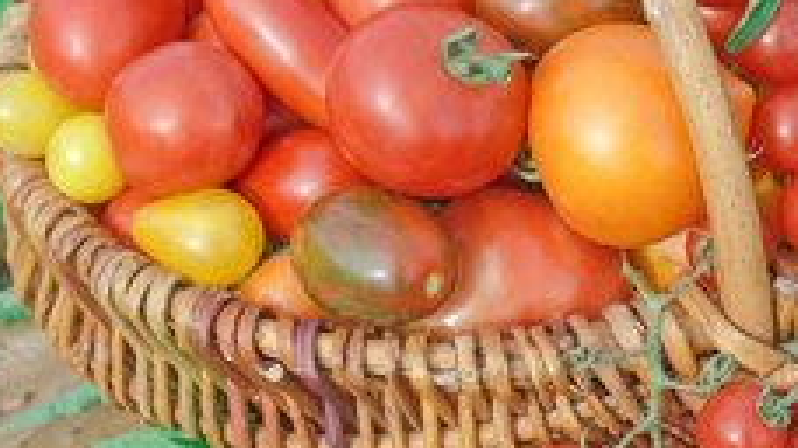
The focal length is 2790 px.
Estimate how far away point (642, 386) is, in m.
0.988
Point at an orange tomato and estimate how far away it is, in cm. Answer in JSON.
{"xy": [617, 138], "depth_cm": 98.4}
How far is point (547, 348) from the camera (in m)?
0.975
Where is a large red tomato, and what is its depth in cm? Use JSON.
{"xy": [428, 99], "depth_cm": 99.6}
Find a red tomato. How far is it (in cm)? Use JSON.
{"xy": [523, 264], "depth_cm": 102.2}
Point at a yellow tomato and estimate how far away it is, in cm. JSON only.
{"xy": [201, 232], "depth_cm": 103.0}
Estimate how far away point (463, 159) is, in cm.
101.2
